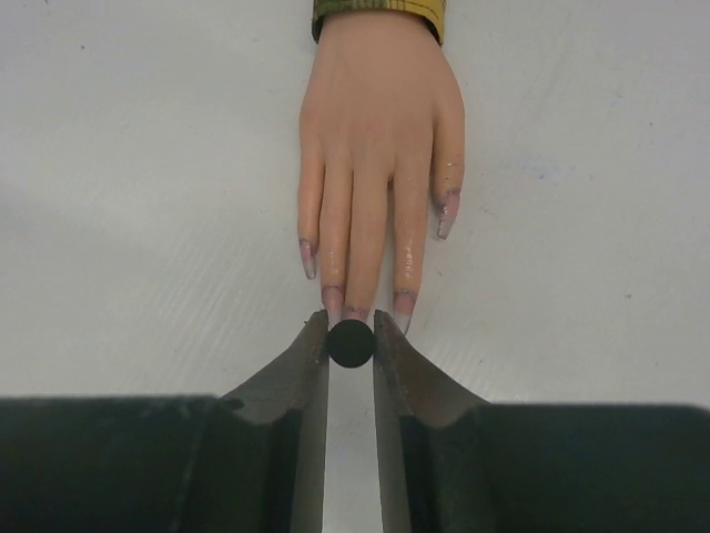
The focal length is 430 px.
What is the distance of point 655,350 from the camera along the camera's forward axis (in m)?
0.218

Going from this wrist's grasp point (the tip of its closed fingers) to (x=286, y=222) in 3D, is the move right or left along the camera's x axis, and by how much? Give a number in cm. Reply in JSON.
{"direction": "left", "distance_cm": 3.6}

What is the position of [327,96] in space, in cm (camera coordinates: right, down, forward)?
(-1.5, -8.9, 21.9)

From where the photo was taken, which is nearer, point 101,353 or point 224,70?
point 101,353

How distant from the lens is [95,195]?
240mm

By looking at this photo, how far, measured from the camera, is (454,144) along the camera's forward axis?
21.9cm

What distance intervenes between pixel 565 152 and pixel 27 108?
0.312 m

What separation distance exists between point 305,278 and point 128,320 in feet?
0.315

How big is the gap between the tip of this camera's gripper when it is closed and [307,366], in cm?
5.5

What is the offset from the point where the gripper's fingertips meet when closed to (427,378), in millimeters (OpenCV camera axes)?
(16, 4, -60)

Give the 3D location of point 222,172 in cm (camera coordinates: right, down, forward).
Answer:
(-7.5, -5.6, 24.1)

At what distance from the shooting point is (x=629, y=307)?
8.76 inches

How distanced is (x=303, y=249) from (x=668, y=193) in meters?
0.201

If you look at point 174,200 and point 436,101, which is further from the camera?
point 174,200

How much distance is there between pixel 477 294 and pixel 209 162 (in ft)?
0.539

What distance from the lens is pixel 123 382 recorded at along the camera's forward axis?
8.66 inches

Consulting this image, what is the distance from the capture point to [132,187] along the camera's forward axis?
0.241 meters

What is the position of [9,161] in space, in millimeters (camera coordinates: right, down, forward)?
(-199, -63, 246)

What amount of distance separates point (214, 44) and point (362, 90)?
0.356 ft

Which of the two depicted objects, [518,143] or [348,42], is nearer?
[348,42]

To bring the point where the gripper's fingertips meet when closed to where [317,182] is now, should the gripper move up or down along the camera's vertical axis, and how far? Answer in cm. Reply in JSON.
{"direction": "up", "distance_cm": 6.4}

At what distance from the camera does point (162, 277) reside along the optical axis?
0.230 m

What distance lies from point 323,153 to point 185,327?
4.52 inches

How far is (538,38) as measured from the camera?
0.837 ft

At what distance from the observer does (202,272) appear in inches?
9.07
